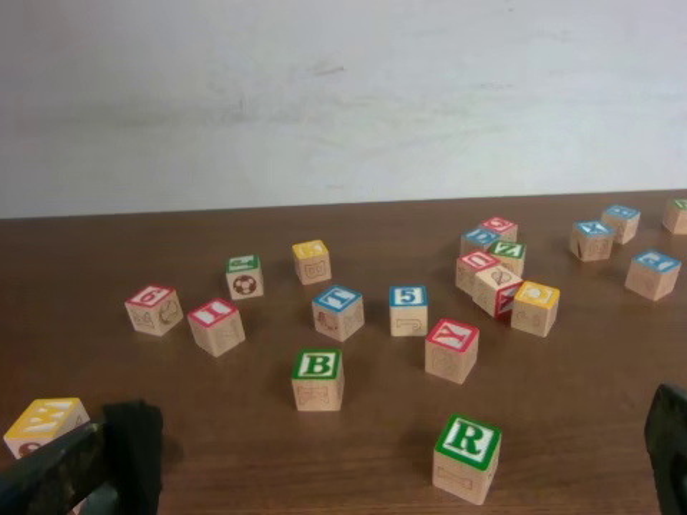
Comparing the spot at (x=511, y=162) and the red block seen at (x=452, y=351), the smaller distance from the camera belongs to the red block seen at (x=452, y=351).
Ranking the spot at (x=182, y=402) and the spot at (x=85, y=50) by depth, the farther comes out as the spot at (x=85, y=50).
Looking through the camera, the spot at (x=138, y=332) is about 41.8 cm away.
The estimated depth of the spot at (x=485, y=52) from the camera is 52.4 cm.
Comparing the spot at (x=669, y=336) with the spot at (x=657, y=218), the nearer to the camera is the spot at (x=669, y=336).
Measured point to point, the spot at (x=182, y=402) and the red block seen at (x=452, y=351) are 19.5 cm apart.
